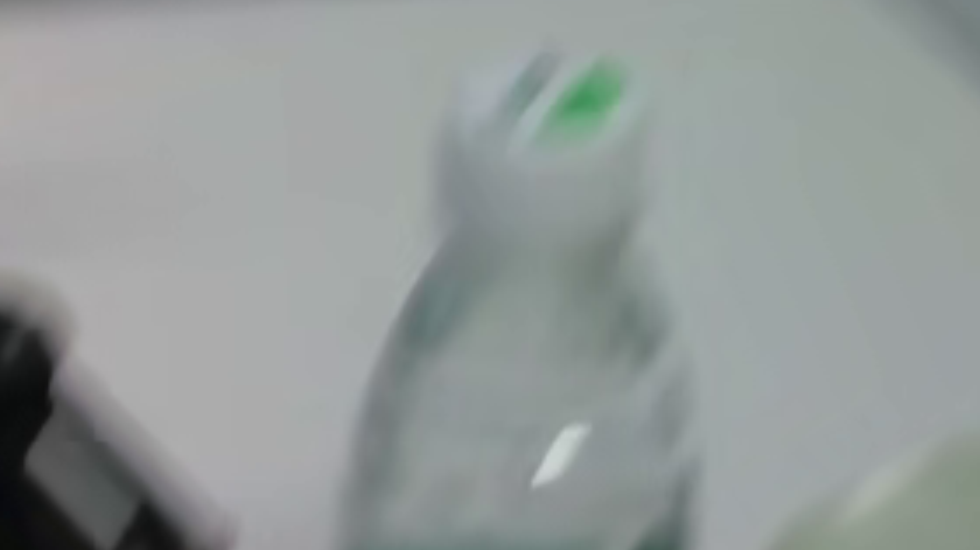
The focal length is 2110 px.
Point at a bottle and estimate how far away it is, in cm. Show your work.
Location: (523, 453)
Opposite edges: (355, 471), (691, 475)
Size in pixels = √((691 − 355)² + (475 − 471)²) = 336 px
Physical size ≈ 5.5 cm
Depth = focal length × physical size / size in pixels = 2110 × 5.5 / 336 = 34.5 cm
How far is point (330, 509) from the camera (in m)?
0.523
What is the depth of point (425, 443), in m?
0.337
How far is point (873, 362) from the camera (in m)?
0.605
